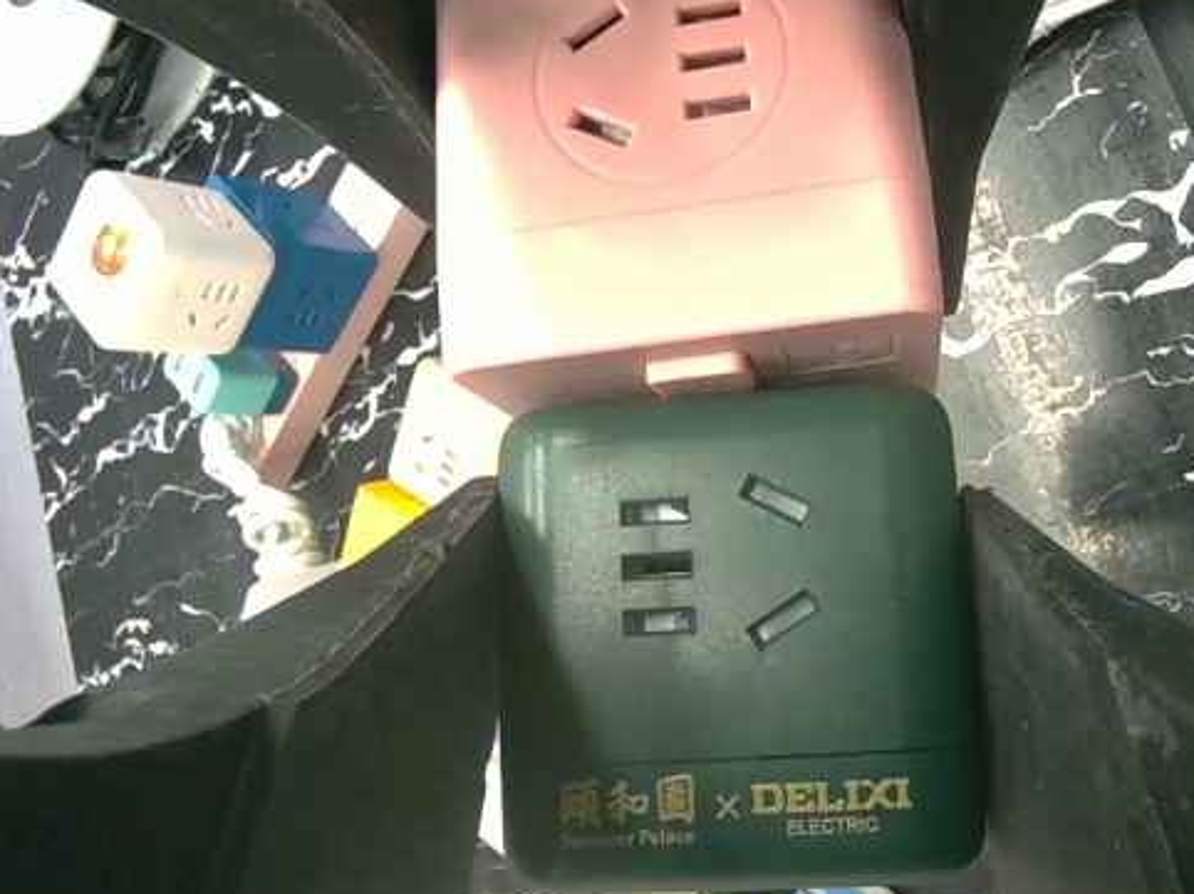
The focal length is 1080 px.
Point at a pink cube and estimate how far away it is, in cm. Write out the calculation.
Location: (679, 132)
Endpoints: (440, 153), (920, 126)
Size in the image = √((920 − 440)² + (153 − 126)²) = 481 px
Physical size ≈ 5.7 cm
Depth = focal length × physical size / size in the image = 1080 × 5.7 / 481 = 12.8 cm
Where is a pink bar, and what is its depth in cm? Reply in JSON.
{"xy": [395, 256], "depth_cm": 52.5}
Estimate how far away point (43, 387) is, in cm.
69.1
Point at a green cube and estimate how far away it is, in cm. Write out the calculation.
Location: (736, 632)
Endpoints: (723, 395), (747, 887)
Size in the image = √((747 − 723)² + (887 − 395)²) = 493 px
Physical size ≈ 5.5 cm
Depth = focal length × physical size / size in the image = 1080 × 5.5 / 493 = 12.0 cm
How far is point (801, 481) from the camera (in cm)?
12.6
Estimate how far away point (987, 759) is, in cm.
12.5
